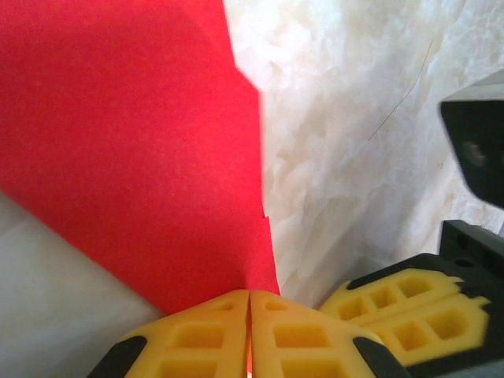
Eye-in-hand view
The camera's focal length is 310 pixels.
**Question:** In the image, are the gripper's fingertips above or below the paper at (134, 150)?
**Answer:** Below.

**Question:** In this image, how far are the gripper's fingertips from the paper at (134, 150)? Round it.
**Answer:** 2 inches.

